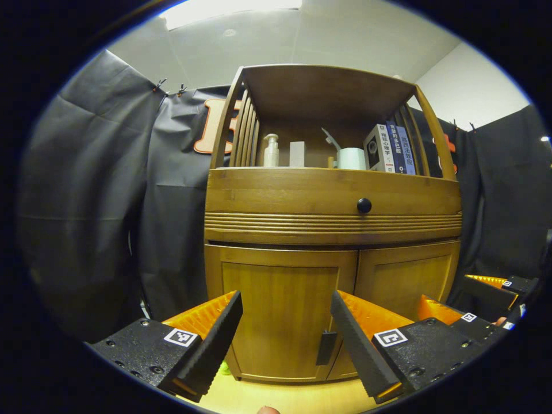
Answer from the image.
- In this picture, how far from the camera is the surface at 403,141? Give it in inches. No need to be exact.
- 17 inches
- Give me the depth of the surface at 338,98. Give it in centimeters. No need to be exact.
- 50 centimeters
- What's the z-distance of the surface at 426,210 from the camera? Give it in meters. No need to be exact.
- 0.25 meters
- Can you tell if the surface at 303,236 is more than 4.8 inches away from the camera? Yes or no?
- yes
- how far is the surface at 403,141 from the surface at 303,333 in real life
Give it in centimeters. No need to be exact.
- 63 centimeters
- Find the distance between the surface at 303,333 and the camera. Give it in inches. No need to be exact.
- 10 inches
